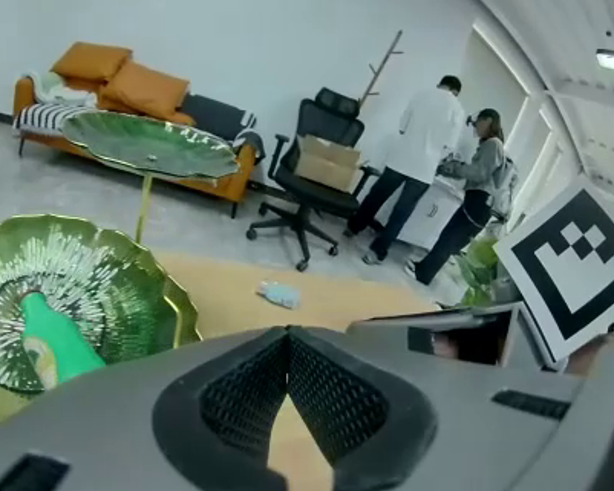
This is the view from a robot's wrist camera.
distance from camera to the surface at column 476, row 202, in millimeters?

roughly 1631 mm

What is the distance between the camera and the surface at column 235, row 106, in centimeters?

roughly 157.7 cm

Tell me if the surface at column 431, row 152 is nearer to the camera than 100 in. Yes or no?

yes

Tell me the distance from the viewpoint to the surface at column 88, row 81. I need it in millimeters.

roughly 976 mm

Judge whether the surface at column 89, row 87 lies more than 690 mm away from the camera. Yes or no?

yes

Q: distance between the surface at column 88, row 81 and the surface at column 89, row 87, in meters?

roughly 0.047 m

